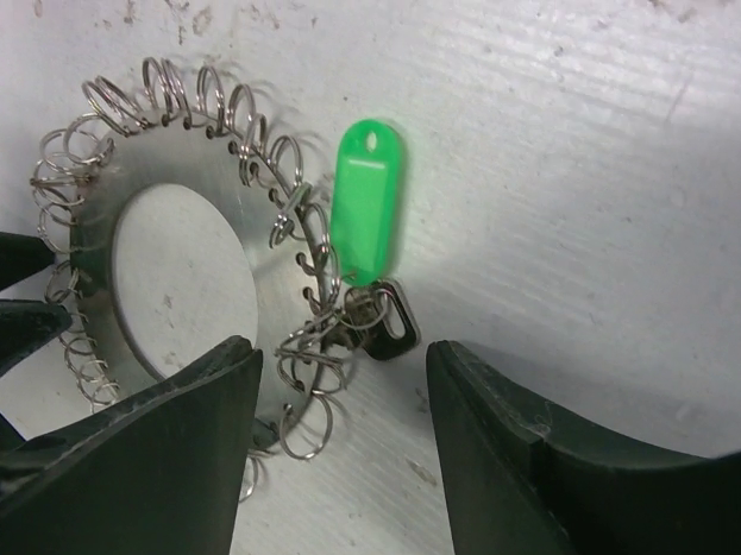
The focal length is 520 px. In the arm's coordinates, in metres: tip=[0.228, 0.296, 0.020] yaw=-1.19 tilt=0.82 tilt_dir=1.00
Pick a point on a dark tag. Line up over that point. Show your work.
Dark tag: pixel (384, 330)
Going straight down, the gripper lands at: (368, 333)
Gap right in the picture ≈ 0.005 m
Gap up in the picture ≈ 0.001 m
Picture right, in the arm's axes = (cos(yaw), sin(yaw)) = (cos(-1.19), sin(-1.19)) = (0.372, -0.928)
Picture up, in the arm's axes = (-sin(yaw), cos(yaw)) = (0.928, 0.372)
Move = gap right · picture right + gap up · picture up = 0.005 · (0.372, -0.928) + 0.001 · (0.928, 0.372) = (0.003, -0.004) m
Target = tip + move = (0.228, 0.296) + (0.003, -0.004) = (0.231, 0.292) m
Distance to move = √(0.003² + (-0.004)²) = 0.005 m
Lined up before the move (within 0.02 m)? 0.005 < 0.02, so yes
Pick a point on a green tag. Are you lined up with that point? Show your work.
Green tag: pixel (366, 202)
Going straight down, the gripper lands at: (368, 333)
Gap right in the picture ≈ 0.000 m
Gap up in the picture ≈ 0.040 m
Picture right, in the arm's axes = (cos(yaw), sin(yaw)) = (cos(-1.19), sin(-1.19)) = (0.372, -0.928)
Picture up, in the arm's axes = (-sin(yaw), cos(yaw)) = (0.928, 0.372)
Move = gap right · picture right + gap up · picture up = 0.000 · (0.372, -0.928) + 0.040 · (0.928, 0.372) = (0.037, 0.015) m
Target = tip + move = (0.228, 0.296) + (0.037, 0.015) = (0.265, 0.311) m
Distance to move = √(0.037² + 0.015²) = 0.040 m
Lined up (within 0.02 m)? 0.040 ≥ 0.02, so no
